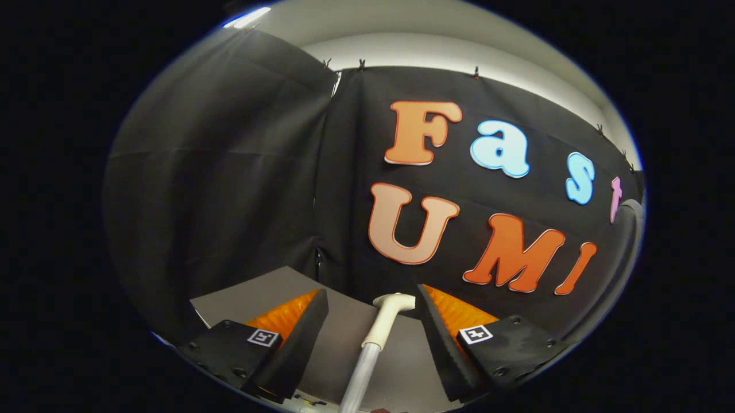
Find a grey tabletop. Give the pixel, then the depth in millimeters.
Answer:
[261, 292], 359 millimeters

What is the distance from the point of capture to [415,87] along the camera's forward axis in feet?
2.171

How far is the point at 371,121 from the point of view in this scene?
73.6 cm

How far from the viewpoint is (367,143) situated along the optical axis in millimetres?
756

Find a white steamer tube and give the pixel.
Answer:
(379,330)

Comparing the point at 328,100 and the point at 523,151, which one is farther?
the point at 328,100

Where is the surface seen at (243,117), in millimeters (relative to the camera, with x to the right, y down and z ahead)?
(-444, -382, 446)

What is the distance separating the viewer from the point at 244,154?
1.663ft

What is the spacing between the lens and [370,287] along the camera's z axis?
0.826m

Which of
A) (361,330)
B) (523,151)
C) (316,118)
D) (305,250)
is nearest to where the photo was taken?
(361,330)

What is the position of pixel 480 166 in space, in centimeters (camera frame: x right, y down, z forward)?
(40.7, -20.4, 60.0)

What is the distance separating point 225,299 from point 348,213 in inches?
25.87

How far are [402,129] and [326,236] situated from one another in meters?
0.653

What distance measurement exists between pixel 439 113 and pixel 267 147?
0.696 metres

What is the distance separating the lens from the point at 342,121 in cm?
78.2

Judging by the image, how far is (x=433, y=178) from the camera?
0.663 meters

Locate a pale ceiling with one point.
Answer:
[429, 17]

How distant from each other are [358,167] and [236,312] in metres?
0.751

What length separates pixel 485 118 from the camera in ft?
1.885

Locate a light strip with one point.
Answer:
[247,16]

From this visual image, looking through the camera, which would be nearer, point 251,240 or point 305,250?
point 251,240
